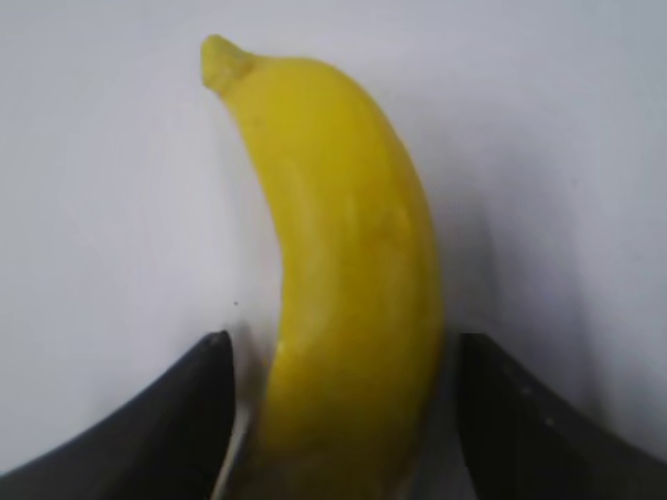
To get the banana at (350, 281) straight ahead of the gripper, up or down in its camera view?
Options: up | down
up

